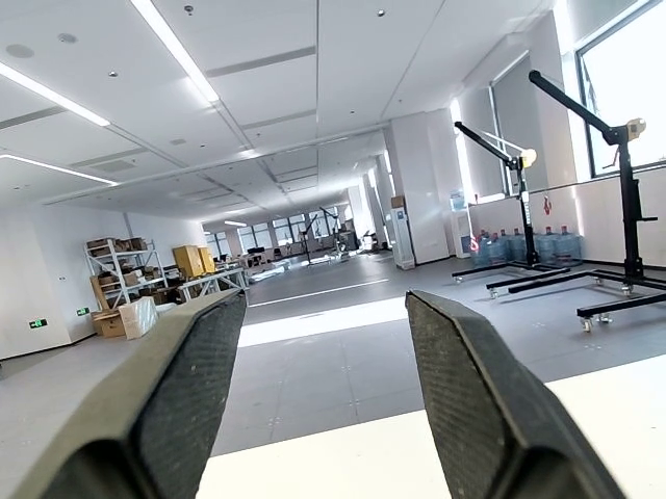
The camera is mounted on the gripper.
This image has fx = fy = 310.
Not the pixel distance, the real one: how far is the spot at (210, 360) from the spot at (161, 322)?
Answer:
1.5 centimetres
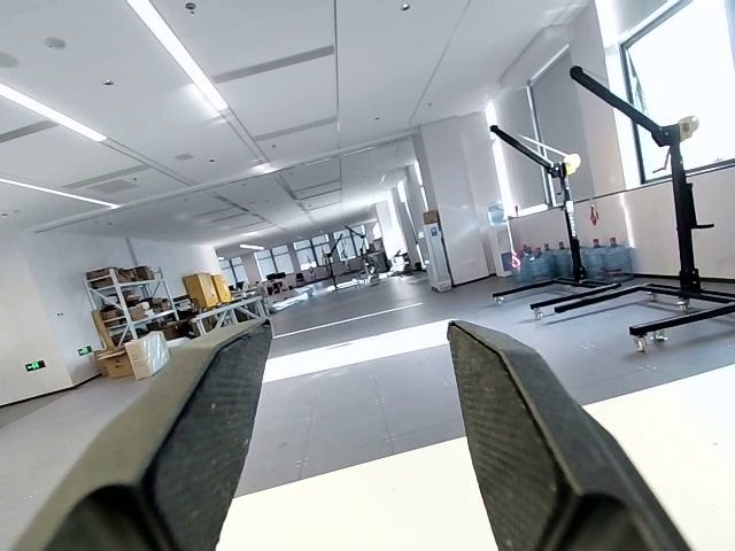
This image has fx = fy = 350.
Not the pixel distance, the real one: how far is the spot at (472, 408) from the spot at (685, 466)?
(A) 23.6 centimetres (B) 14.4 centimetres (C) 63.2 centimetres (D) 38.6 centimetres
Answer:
D
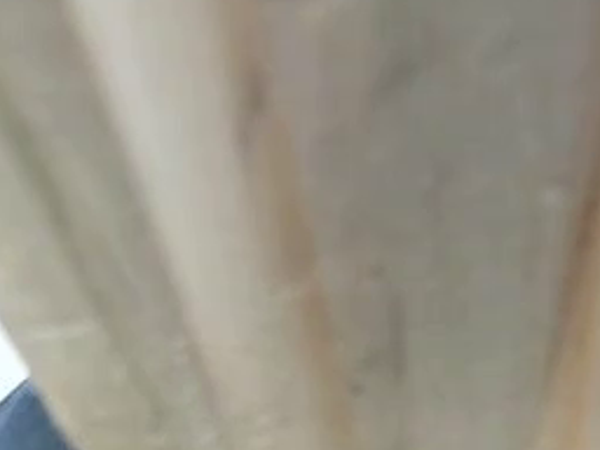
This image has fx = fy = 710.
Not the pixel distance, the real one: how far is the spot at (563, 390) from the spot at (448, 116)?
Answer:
2.5 centimetres
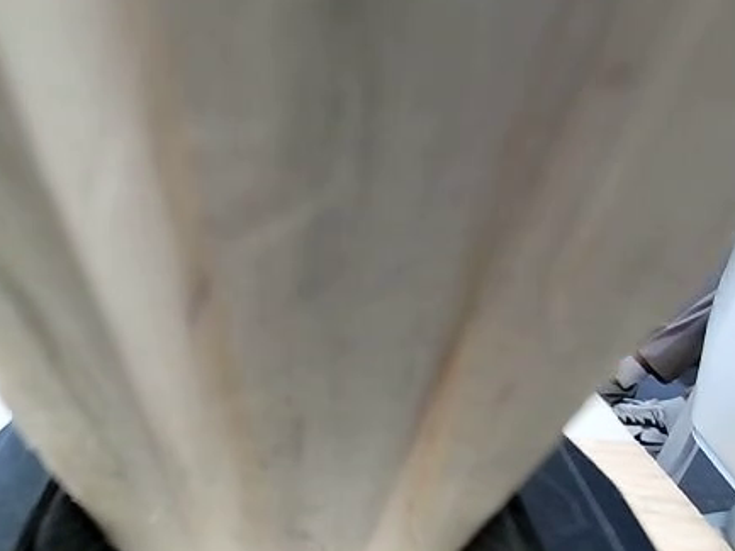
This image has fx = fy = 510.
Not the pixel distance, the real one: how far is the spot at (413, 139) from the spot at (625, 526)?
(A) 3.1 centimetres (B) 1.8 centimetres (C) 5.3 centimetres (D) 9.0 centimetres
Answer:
C
